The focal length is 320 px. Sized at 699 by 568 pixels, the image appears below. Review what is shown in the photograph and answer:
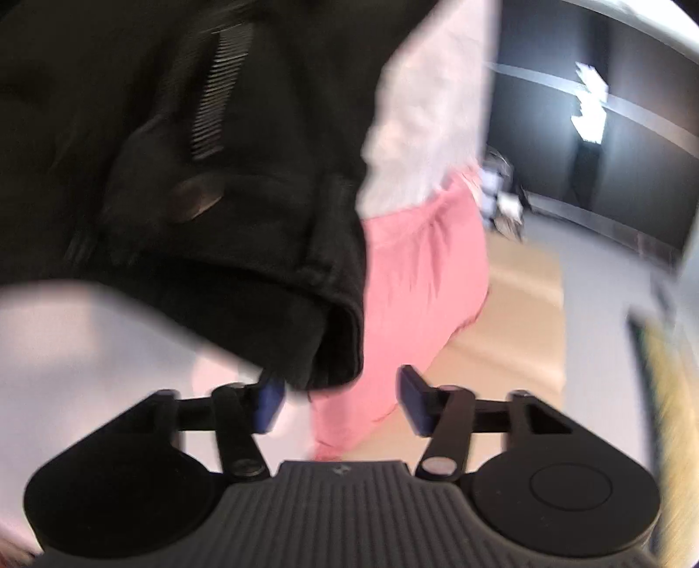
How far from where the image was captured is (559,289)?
1.232 meters

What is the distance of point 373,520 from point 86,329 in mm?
209

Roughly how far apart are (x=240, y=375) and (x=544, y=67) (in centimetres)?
252.7

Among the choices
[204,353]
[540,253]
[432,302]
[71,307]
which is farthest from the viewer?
[540,253]

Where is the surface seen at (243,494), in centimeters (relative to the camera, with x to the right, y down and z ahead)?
(-1.7, 3.5, 4.7)

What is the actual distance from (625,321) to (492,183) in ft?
3.348

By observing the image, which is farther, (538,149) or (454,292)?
(538,149)

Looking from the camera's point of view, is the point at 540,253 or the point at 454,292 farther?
the point at 540,253

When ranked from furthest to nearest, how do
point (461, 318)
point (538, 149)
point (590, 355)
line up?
1. point (538, 149)
2. point (590, 355)
3. point (461, 318)

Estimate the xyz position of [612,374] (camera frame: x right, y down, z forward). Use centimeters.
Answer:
(106.0, 31.5, 94.5)

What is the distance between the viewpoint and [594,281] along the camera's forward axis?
1.486 meters

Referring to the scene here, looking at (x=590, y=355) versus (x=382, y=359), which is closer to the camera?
(x=382, y=359)

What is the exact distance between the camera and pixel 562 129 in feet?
5.606

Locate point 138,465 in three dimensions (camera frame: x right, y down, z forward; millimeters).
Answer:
(-41, 34, 50)

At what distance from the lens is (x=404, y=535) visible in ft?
0.129

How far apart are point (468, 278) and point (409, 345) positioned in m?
0.297

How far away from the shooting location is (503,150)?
2025 mm

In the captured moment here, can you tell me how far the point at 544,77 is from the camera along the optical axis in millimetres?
1572

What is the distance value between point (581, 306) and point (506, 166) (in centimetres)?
89.4

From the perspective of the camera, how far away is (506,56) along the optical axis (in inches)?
64.09

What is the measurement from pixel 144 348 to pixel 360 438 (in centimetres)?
48.6

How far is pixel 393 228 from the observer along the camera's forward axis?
22.84 inches

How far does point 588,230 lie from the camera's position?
1953 millimetres
